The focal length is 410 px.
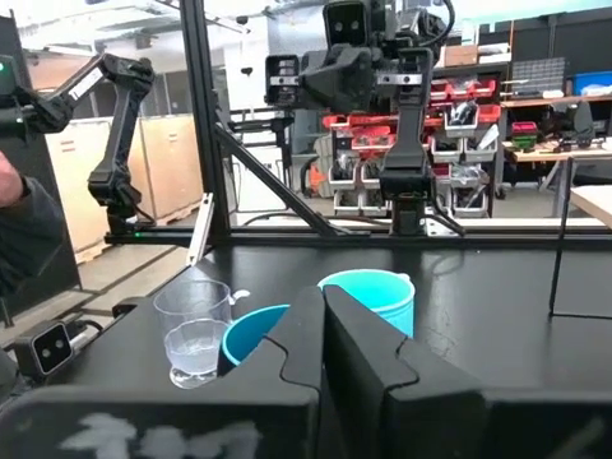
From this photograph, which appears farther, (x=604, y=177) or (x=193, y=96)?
(x=604, y=177)

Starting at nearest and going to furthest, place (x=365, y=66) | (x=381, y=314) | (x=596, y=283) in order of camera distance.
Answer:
(x=381, y=314) < (x=365, y=66) < (x=596, y=283)

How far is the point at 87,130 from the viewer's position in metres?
3.052

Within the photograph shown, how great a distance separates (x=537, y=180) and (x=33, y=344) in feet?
12.866

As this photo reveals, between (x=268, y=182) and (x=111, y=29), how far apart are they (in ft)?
12.323

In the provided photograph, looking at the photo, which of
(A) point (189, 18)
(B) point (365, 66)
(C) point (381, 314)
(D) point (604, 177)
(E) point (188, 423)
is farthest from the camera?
(D) point (604, 177)

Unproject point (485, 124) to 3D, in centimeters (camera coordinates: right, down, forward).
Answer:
(94.4, -55.7, 224.7)

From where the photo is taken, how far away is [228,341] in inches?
11.08

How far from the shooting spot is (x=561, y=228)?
1.514 feet

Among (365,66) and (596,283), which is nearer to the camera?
(365,66)

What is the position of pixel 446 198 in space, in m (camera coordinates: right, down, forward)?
(0.779, -0.173, 2.351)

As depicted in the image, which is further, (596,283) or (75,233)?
(75,233)

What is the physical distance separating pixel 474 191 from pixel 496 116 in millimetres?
410

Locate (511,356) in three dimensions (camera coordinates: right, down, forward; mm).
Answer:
(202, 125, 418)

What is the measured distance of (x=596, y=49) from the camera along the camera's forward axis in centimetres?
352.3

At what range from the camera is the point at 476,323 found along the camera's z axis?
481mm

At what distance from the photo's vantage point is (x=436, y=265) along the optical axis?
2.128 ft

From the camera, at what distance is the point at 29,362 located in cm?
40.9

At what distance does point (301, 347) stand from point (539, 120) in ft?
11.378

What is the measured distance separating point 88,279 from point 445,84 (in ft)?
9.031

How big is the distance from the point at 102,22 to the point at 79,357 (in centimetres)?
404.4

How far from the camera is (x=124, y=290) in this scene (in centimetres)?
281.0

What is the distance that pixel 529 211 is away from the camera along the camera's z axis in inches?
122.42
